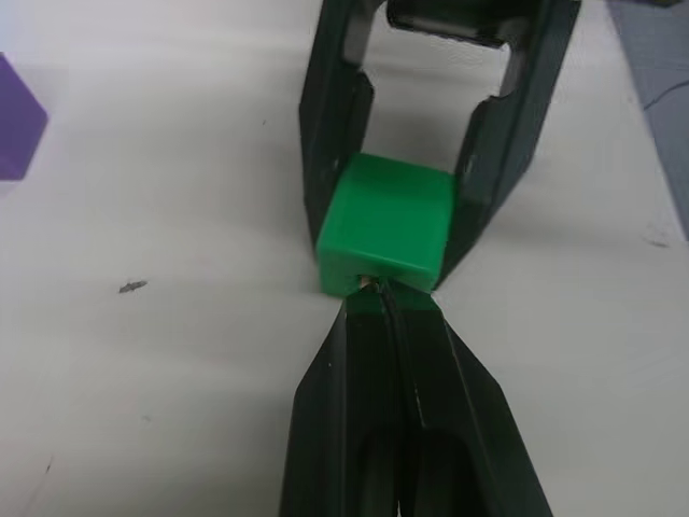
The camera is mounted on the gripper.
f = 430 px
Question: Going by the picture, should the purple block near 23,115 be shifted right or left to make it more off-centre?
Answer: left

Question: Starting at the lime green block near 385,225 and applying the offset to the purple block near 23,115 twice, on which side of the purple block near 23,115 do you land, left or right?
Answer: left

